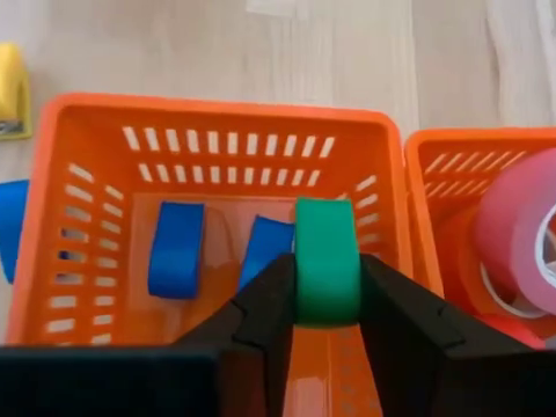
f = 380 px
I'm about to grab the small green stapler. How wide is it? Approx. 0.017 meters
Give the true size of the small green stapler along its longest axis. Approx. 0.037 meters
